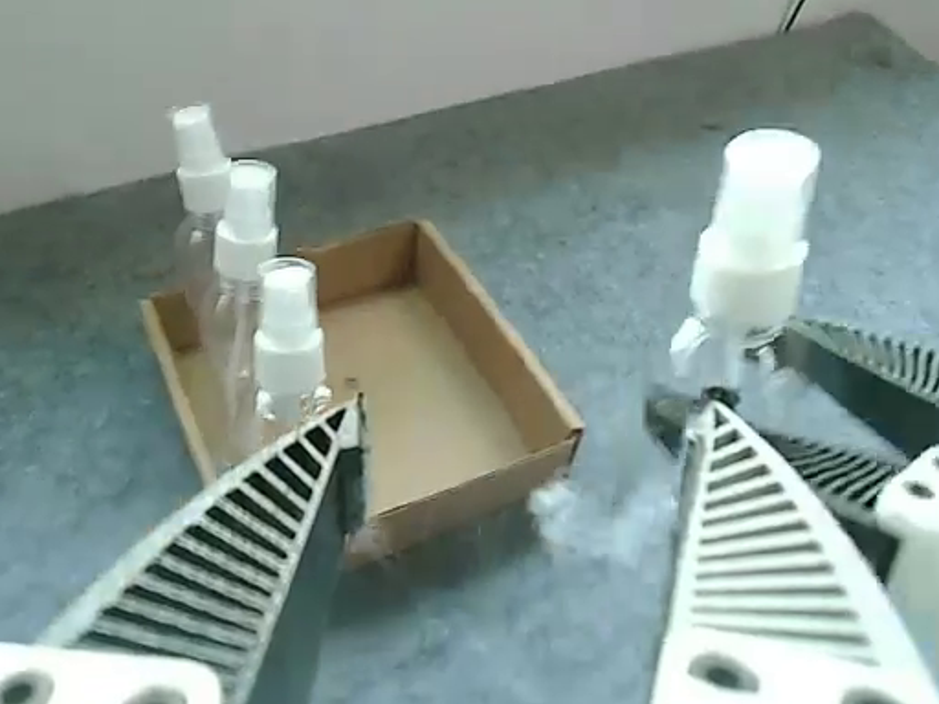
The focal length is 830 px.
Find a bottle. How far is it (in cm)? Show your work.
Pixel: (200, 175)
Edges: (199, 105), (205, 297)
Span in the image = √((205 - 199)² + (297 - 105)²) = 192 px
Actual span ≈ 7.8 cm
Depth = focal length × actual span / span in the image = 830 × 7.8 / 192 = 33.7 cm
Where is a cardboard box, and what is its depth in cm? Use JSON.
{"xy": [474, 426], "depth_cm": 39.6}
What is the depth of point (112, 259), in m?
0.484
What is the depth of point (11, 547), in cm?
34.9
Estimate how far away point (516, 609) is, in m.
0.331
